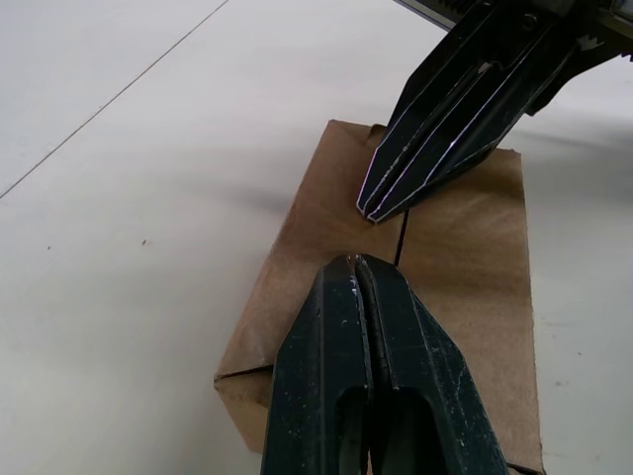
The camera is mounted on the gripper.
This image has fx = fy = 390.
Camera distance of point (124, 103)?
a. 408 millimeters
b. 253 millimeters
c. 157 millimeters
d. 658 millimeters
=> b.
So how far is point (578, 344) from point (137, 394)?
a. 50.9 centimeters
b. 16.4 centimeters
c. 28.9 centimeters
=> b.
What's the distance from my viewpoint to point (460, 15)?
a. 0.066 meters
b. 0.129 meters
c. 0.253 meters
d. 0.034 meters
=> b.
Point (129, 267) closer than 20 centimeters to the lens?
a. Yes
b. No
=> a.
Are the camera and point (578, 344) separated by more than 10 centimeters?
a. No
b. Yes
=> b.
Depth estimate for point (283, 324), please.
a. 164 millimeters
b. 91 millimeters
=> b.
